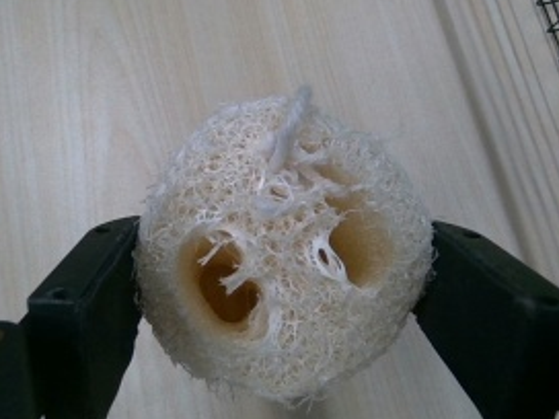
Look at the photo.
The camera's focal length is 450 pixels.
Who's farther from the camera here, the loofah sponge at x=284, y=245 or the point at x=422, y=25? The point at x=422, y=25, I'd say.
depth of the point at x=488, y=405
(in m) Roughly 0.077 m from the viewpoint.
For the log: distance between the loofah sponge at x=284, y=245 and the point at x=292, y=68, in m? About 0.123 m apart.
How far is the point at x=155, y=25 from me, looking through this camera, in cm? 18.5 cm from the camera.
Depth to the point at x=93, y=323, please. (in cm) I'd say 6.6 cm.
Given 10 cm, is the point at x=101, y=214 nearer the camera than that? no
